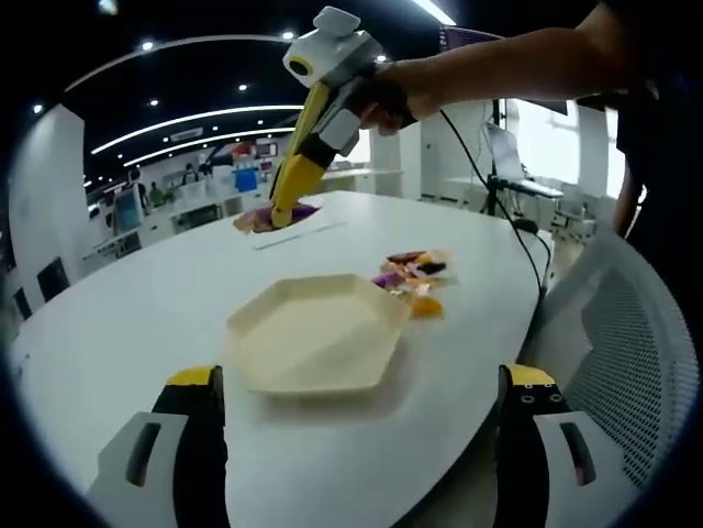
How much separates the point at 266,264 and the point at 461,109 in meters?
5.22

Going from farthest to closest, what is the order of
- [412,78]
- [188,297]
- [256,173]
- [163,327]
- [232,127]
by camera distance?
[232,127] > [256,173] > [188,297] > [163,327] > [412,78]

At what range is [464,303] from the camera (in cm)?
31.8

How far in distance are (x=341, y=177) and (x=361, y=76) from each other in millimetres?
3109

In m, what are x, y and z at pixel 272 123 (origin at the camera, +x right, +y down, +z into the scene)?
(-2.404, -4.012, 5.257)

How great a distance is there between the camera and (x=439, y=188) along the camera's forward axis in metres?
4.73

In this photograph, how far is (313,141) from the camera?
16.6 cm

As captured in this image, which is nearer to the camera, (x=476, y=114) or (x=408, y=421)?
(x=408, y=421)

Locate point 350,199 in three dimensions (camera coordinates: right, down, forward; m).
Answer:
(-0.040, -0.331, 1.097)

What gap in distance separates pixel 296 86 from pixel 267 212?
5.34 metres

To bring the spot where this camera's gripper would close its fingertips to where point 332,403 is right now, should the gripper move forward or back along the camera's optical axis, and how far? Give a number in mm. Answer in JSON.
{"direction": "forward", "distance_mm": 64}

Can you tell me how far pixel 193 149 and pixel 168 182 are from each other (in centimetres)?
111.1

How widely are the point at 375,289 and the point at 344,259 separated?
0.599ft

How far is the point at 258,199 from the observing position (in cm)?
226.7

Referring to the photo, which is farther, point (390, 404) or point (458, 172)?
point (458, 172)

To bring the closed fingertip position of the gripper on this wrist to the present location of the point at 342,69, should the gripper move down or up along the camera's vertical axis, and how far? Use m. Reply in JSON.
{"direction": "up", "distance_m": 0.217}

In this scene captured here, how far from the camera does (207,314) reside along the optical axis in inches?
12.32

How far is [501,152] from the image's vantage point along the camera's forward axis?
767mm

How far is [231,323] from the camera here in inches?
9.80

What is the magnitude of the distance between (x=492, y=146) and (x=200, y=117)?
5.43m

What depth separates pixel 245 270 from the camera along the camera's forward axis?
1.491 ft

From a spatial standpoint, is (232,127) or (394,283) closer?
(394,283)

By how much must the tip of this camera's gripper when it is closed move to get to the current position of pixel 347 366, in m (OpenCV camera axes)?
(-0.009, 0.052, 0.100)

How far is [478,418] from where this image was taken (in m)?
0.16

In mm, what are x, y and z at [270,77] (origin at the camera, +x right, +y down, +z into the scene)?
(-1685, -3623, 3074)

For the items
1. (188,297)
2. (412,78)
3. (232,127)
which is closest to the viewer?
(412,78)

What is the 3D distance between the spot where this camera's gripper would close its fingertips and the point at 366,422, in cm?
9.5
